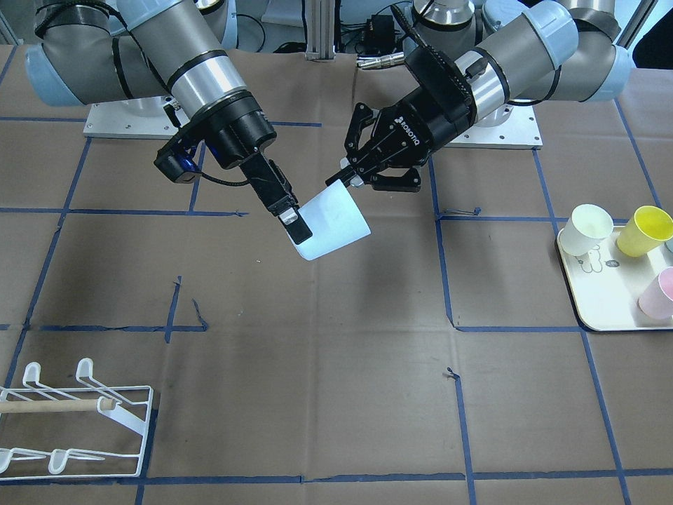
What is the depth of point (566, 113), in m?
1.157
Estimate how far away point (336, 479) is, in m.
0.737
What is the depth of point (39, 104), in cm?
108.5
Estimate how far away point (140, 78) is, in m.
0.603
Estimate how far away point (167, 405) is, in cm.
77.5
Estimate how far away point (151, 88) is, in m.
0.617
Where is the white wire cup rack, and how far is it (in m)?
(91, 429), 0.752 m
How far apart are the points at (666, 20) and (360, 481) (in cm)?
247.4
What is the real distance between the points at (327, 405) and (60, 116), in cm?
85.6
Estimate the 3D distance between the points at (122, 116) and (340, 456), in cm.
83.5
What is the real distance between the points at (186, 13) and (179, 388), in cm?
55.7
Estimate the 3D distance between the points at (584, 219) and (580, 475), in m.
0.458
